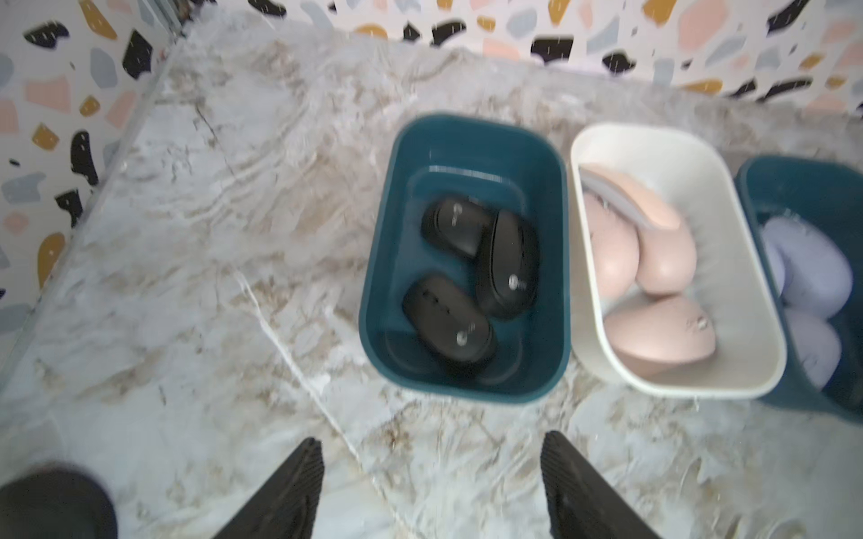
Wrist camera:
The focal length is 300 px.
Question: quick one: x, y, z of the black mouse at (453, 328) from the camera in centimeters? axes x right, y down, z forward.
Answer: (2.4, 3.9, 26.1)

